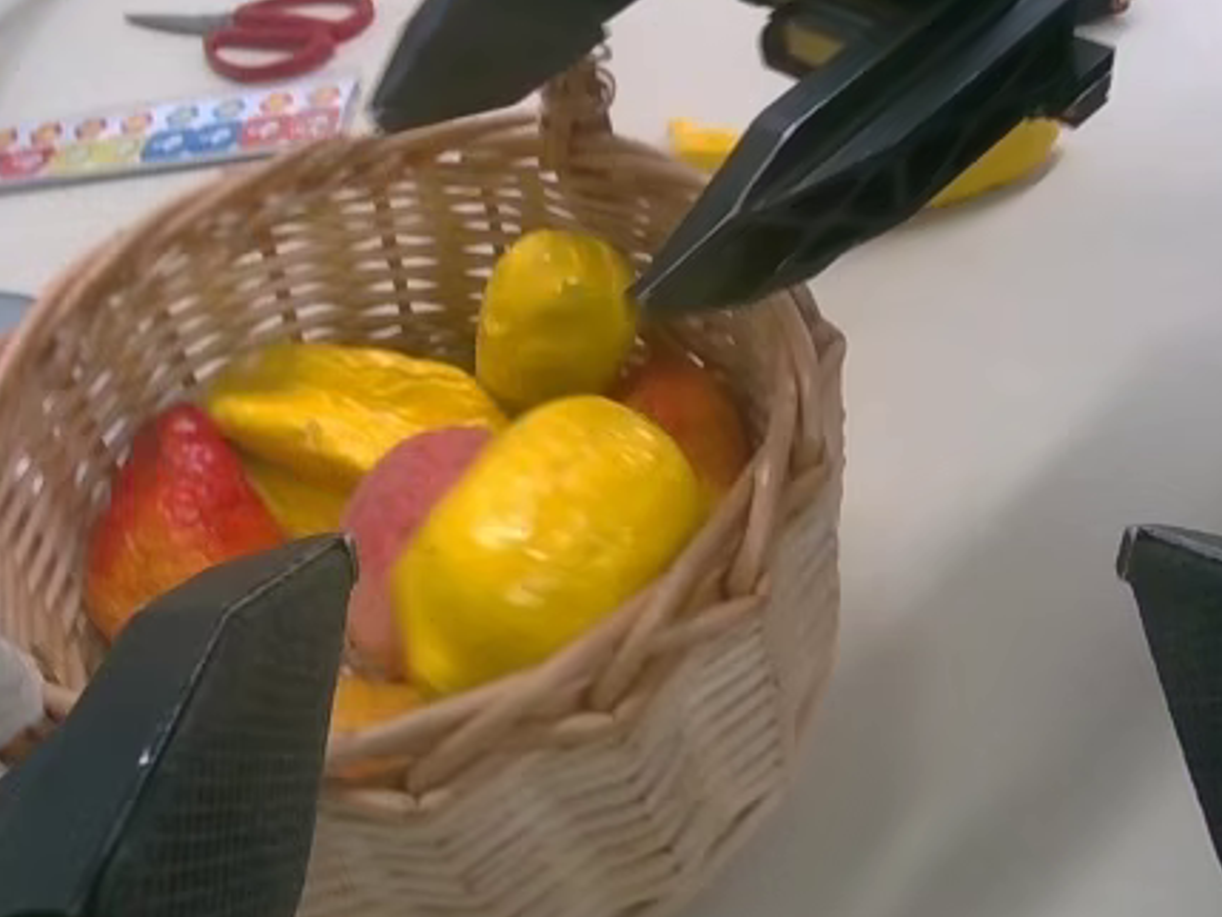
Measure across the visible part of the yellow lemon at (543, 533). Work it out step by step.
Actual span ~ 6.9 cm
Opposite edges: (404, 650), (665, 433)
Span in the image = sqrt((665 - 404)**2 + (650 - 433)**2) = 339 px
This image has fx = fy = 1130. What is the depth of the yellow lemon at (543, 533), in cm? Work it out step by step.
Depth = focal length * actual span / span in the image = 1130 * 6.9 / 339 = 23.0 cm
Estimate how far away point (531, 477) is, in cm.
22.4
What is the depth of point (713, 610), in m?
0.175
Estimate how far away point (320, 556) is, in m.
0.093
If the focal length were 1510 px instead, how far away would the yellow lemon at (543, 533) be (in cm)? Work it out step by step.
Depth = focal length * actual span / span in the image = 1510 * 6.9 / 339 = 30.7 cm
